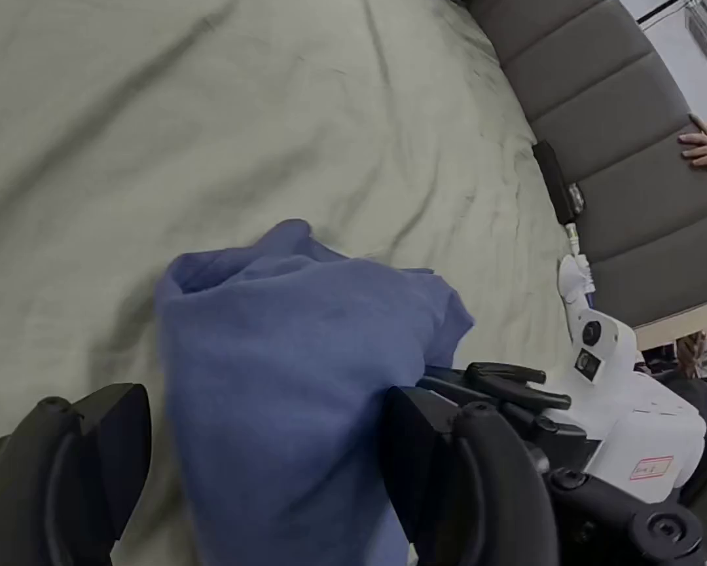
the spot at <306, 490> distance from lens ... 104 mm
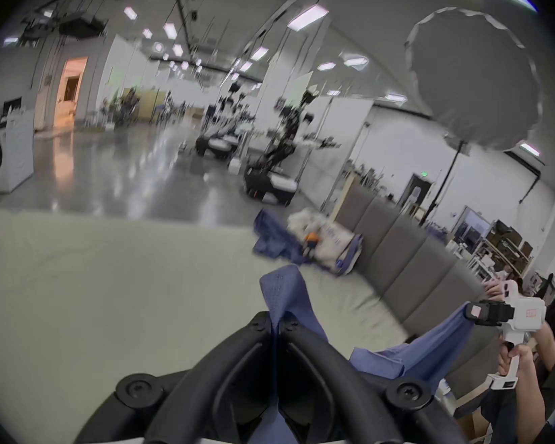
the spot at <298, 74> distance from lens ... 4615 mm
